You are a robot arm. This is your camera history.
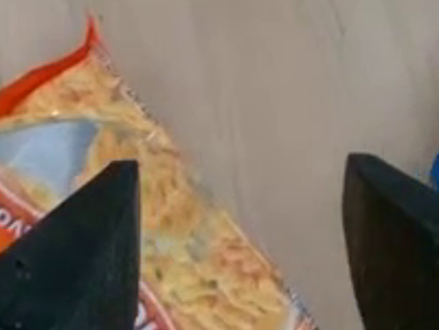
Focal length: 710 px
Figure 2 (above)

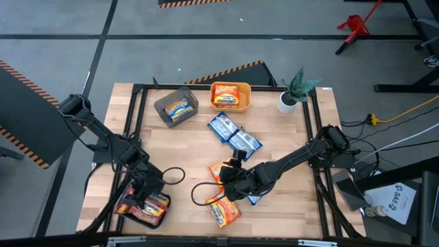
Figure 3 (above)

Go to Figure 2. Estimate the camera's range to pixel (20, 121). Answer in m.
0.191
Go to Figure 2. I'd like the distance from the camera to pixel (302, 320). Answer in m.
0.224
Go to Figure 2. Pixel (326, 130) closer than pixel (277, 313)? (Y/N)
N.
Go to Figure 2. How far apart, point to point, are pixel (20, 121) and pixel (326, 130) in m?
0.129
